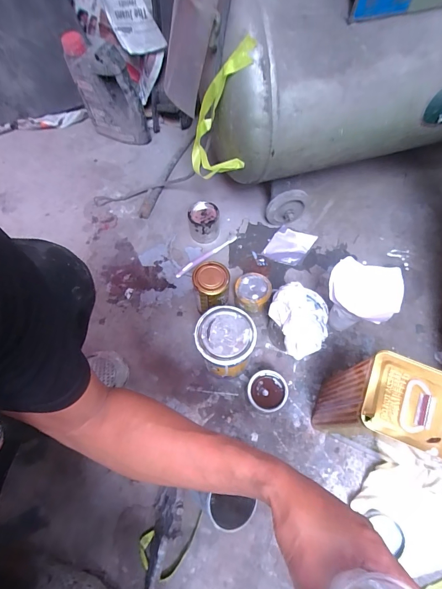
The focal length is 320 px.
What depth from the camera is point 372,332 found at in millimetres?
699

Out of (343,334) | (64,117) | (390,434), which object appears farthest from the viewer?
(64,117)

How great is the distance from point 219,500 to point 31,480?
0.35 m

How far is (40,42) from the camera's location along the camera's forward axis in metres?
0.84

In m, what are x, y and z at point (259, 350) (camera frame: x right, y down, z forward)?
(0.083, 0.121, 0.686)

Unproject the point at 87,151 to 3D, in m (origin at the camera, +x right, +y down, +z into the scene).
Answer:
(-0.412, -0.441, 0.977)

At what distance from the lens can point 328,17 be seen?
1.465ft

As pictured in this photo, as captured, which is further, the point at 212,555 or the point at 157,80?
the point at 157,80

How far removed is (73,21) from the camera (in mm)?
801

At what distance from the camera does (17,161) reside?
968mm

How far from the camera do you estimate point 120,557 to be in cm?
53.2

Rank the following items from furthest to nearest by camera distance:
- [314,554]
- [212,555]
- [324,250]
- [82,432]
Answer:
[324,250]
[212,555]
[82,432]
[314,554]

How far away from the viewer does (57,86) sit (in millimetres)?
947

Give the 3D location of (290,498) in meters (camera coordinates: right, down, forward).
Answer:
(0.060, 0.174, 0.271)

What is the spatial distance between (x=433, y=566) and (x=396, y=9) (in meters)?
0.85

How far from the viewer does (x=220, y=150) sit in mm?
613

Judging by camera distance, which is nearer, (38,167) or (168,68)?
(168,68)

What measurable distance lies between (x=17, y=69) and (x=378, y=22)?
0.96 meters

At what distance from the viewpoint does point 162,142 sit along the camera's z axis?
999mm

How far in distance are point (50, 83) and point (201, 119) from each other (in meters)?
0.67

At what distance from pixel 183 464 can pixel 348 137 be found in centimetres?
57.2

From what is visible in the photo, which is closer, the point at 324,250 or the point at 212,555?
the point at 212,555

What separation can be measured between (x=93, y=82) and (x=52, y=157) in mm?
261
